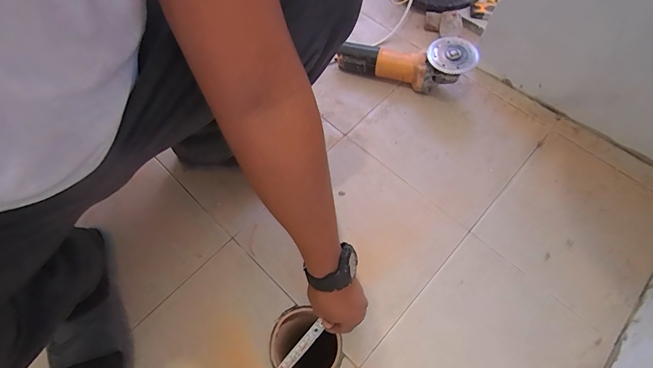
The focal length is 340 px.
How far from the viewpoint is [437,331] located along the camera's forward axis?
1.741 feet

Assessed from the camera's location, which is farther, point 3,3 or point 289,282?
point 289,282

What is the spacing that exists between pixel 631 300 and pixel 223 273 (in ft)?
2.204

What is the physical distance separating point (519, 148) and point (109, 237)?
78.5 cm

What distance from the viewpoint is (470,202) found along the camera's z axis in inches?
24.50

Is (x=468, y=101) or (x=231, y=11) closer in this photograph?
(x=231, y=11)

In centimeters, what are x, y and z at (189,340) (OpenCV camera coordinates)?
(-21.5, 24.6, 53.4)

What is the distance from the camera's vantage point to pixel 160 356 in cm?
52.3

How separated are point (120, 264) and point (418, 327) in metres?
0.510

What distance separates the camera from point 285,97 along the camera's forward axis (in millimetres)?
281

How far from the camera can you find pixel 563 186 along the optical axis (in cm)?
63.6

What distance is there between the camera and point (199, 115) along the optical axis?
0.422 m

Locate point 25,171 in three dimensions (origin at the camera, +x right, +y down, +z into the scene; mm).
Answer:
(-213, -9, 240)

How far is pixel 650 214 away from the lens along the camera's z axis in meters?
0.594

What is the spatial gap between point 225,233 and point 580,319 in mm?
599

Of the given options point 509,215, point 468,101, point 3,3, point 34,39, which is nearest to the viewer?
point 3,3

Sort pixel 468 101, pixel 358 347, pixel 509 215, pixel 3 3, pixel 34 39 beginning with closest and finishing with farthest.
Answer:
1. pixel 3 3
2. pixel 34 39
3. pixel 358 347
4. pixel 509 215
5. pixel 468 101

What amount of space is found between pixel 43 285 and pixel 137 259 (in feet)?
0.611

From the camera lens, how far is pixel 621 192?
2.020 feet

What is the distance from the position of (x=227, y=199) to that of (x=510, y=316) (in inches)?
20.38

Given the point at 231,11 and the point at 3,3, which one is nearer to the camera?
the point at 3,3

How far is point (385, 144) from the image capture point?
0.673 m

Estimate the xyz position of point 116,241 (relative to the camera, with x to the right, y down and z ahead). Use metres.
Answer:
(-0.372, 0.101, 0.600)
